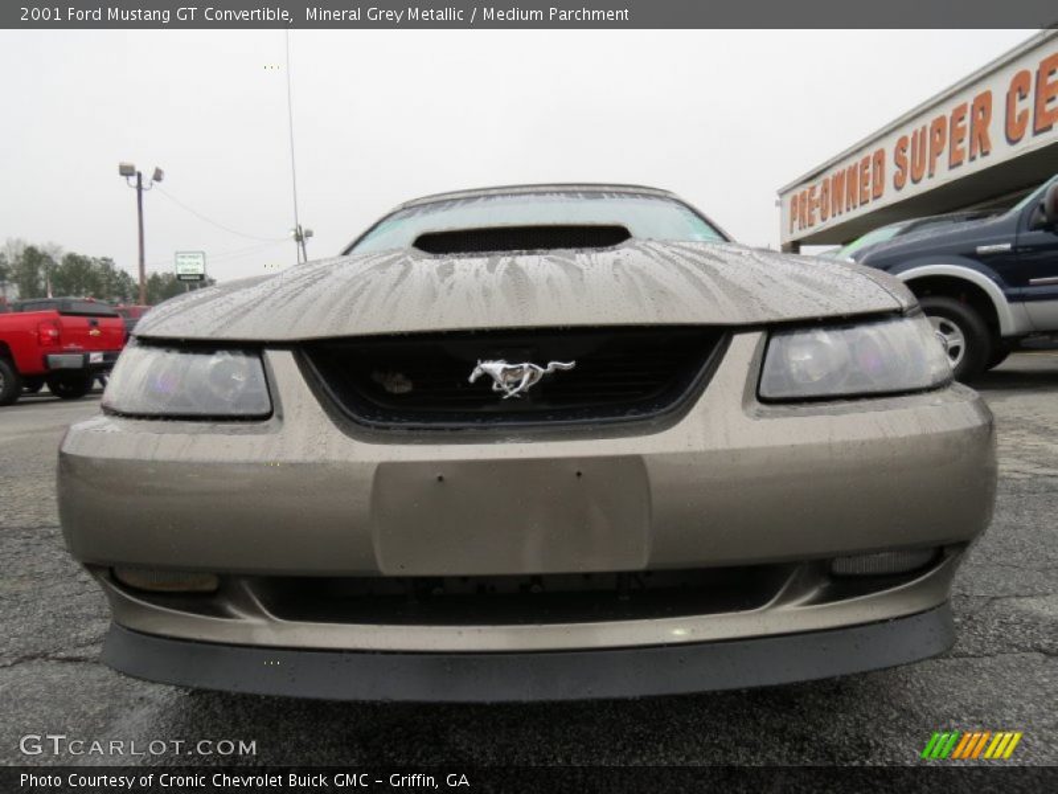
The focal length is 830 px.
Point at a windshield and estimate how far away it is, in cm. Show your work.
Position in the image: (544, 215)
Edge pixels: (351, 249), (718, 230)
Size in the image = √((718 − 351)² + (249 − 230)²) = 367 px
Physical size ≈ 126.7 cm
Distance = focal length × physical size / size in the image = 830 × 126.7 / 367 = 286.5 cm
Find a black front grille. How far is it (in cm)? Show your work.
Position in the image: (552, 398)
Edge pixels: (314, 379), (706, 367)
Size in the image = √((706 − 314)² + (379 − 367)²) = 392 px
Physical size ≈ 75.2 cm
Distance = focal length × physical size / size in the image = 830 × 75.2 / 392 = 159.2 cm
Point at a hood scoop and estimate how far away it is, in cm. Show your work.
Position in the image: (523, 238)
Edge pixels: (414, 244), (631, 236)
Size in the image = √((631 − 414)² + (244 − 236)²) = 217 px
Physical size ≈ 60.3 cm
Distance = focal length × physical size / size in the image = 830 × 60.3 / 217 = 230.6 cm
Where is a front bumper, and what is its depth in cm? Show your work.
Position in the image: (534, 511)
Edge pixels: (65, 524), (991, 498)
Size in the image = √((991 − 65)² + (524 − 498)²) = 926 px
Physical size ≈ 163.0 cm
Distance = focal length × physical size / size in the image = 830 × 163.0 / 926 = 146.1 cm
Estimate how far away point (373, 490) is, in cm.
143.7
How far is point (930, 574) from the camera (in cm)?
152.9
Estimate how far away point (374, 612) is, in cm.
150.4
